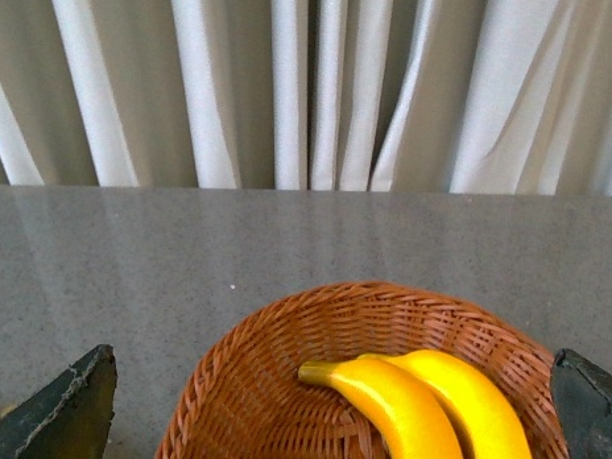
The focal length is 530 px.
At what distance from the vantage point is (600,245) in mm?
570

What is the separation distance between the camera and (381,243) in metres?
0.575

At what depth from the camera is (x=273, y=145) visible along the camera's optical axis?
2.243 ft

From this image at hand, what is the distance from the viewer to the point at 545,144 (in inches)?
24.45

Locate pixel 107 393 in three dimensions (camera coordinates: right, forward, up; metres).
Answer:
(-0.036, 0.093, -0.030)

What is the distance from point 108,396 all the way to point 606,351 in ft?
1.458

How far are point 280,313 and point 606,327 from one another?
291mm

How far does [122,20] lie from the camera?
60.3 cm

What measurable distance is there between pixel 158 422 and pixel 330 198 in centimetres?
37.0

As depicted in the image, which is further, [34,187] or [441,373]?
[34,187]

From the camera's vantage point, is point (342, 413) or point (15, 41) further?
point (15, 41)

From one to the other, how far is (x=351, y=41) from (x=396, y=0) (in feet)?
0.197

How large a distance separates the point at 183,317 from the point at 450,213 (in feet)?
1.120

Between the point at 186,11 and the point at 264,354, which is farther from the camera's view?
the point at 186,11

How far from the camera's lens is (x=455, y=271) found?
52.8 centimetres

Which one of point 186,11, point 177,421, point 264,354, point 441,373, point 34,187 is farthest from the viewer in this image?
point 34,187

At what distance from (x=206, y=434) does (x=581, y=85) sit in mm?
526

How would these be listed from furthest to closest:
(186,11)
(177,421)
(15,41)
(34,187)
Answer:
(34,187) > (15,41) > (186,11) > (177,421)

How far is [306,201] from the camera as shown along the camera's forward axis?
2.152 ft

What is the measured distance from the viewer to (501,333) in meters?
0.354

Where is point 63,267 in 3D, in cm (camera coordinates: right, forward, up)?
(-25.0, 53.4, -3.9)

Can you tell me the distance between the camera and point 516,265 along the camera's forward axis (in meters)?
0.538

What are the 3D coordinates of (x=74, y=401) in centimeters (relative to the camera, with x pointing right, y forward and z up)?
(-3.6, 7.9, -2.7)
